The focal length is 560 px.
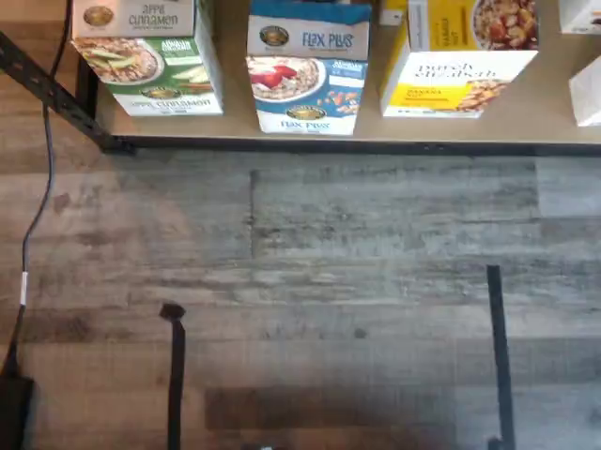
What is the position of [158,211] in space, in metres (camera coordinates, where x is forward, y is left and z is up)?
(0.833, 0.221, 0.035)

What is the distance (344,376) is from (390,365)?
6.7cm

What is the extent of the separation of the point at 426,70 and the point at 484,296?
35.6cm

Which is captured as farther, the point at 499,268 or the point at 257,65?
the point at 499,268

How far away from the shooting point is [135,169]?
841 millimetres

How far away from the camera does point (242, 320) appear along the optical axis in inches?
32.03

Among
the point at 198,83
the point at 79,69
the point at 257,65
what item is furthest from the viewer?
the point at 79,69

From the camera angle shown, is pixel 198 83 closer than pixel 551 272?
Yes

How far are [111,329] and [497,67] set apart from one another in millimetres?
613

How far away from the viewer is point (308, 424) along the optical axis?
31.29 inches

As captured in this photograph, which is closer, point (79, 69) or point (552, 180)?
point (79, 69)

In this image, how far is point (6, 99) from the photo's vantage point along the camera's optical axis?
859mm

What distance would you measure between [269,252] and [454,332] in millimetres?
287

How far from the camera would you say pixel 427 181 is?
32.96 inches

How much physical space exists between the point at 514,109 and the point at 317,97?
299 mm

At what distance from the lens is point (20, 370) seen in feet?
2.650

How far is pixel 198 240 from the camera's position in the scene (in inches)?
32.56

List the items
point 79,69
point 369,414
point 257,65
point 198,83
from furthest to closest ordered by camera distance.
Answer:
point 369,414 → point 79,69 → point 198,83 → point 257,65

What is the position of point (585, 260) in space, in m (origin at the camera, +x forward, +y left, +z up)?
(0.824, -0.400, -0.036)

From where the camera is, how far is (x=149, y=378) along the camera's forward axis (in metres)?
0.806

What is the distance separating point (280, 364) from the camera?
80.5cm

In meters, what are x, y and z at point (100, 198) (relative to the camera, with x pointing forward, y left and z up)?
(0.836, 0.305, 0.054)

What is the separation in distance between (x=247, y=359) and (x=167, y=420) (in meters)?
0.138
